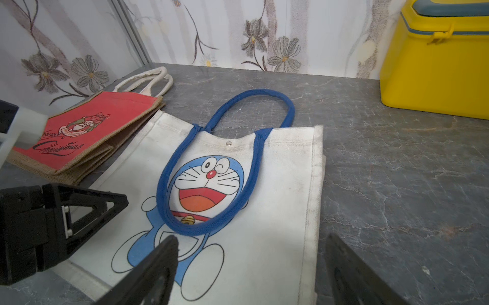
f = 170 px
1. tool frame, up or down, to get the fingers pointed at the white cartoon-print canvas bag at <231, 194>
down
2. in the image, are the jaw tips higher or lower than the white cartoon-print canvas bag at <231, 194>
lower
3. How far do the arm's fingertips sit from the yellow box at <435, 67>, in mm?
approximately 399 mm
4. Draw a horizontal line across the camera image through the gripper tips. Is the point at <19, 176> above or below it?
above
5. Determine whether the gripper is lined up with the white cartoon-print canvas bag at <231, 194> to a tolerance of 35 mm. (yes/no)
no
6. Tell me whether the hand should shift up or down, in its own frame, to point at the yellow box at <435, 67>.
up
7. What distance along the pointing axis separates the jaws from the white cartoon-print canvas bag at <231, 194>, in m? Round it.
approximately 0.13 m
